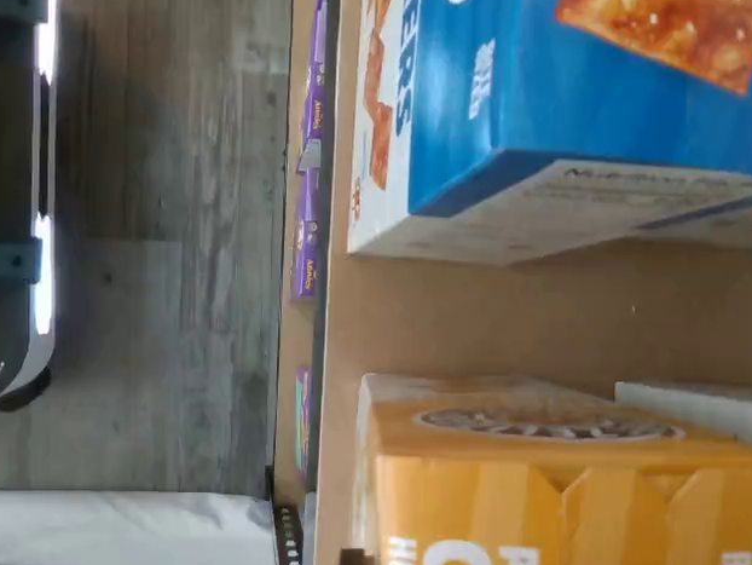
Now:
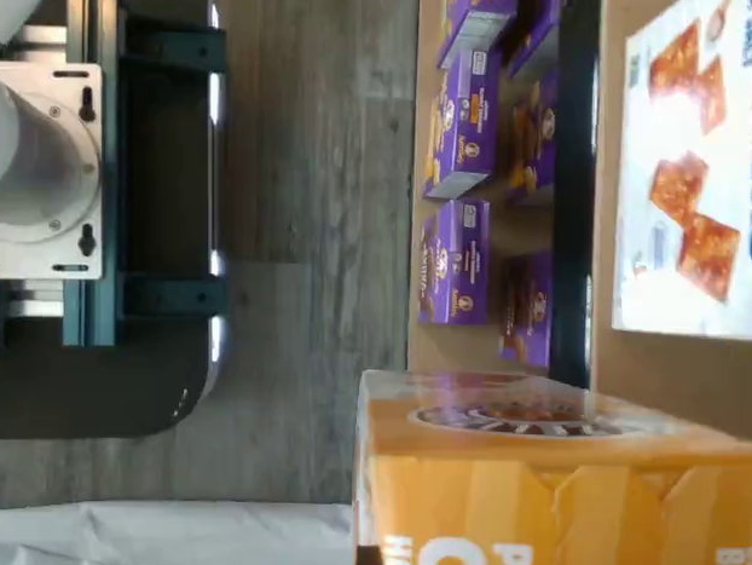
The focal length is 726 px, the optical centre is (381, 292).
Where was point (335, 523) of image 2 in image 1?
[198, 511]
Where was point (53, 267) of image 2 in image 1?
out of view
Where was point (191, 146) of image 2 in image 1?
[13, 100]
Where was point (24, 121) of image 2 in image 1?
out of view
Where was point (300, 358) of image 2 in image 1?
[169, 340]
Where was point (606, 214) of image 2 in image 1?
[343, 131]
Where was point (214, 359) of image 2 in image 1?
[41, 331]
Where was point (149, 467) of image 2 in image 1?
[2, 455]
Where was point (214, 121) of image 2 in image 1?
[47, 77]
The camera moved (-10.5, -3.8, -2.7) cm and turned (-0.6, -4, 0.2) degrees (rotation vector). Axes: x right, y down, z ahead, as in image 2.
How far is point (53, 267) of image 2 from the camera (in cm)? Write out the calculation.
In image 1: out of view, so can't triangulate
Depth ~ 63.1 cm
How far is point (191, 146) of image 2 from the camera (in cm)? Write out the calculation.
In image 1: (13, 100)
Lens distortion: small
Corrected for the turn = (13, 100) rotated by (0.6, 4, -0.2) degrees = (73, 99)
Parallax in x = 73 - 191 = -118 px
Pixels from centre = 73 - 381 = -308 px
Depth = (focal length * move right - pixels from centre * move ahead) / parallax = (726 * (-10.5) - (-308) * (-2.7)) / (-118) = (-7623 - 831.6) / (-118) = -8454.6 / (-118) = 71.6 cm
